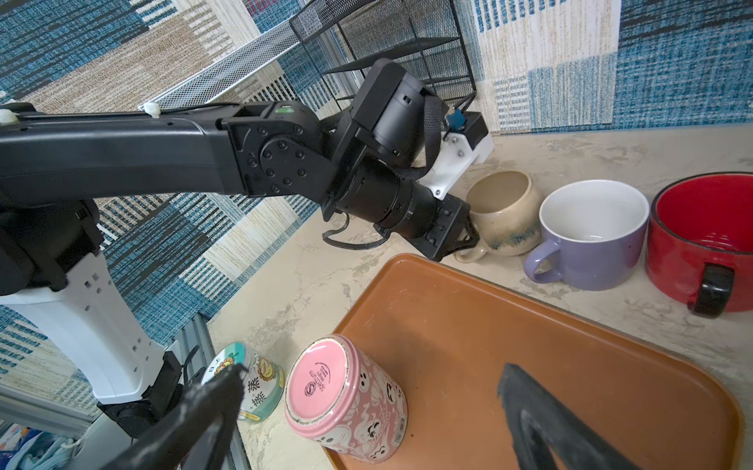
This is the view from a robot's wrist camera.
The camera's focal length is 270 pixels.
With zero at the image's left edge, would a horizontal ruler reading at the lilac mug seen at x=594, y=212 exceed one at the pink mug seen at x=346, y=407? yes
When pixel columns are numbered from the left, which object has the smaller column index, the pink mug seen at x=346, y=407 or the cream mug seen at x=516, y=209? the pink mug
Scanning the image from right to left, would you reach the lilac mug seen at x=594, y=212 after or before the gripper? before
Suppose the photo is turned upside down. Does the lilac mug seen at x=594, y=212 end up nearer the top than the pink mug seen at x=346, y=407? no
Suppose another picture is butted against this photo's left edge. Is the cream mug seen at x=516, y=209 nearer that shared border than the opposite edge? no
